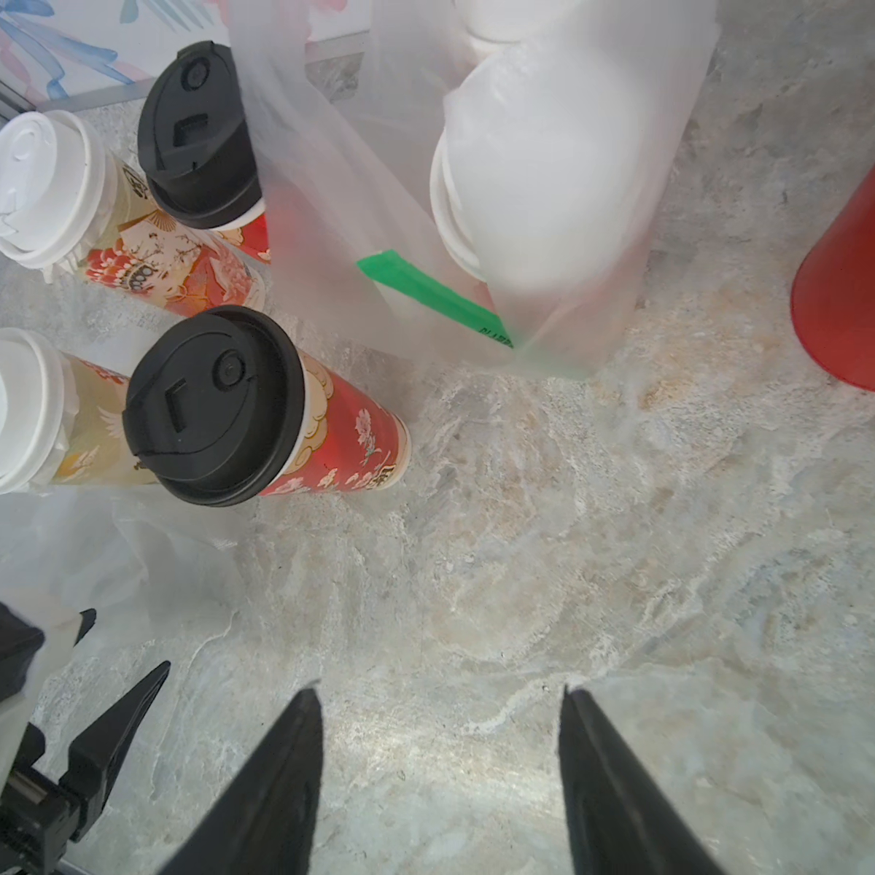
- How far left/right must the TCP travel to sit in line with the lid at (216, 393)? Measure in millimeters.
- 105 millimeters left or so.
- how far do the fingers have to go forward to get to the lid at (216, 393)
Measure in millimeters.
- About 139 millimeters.
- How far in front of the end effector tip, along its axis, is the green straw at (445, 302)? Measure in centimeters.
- 11.2 centimeters or so.
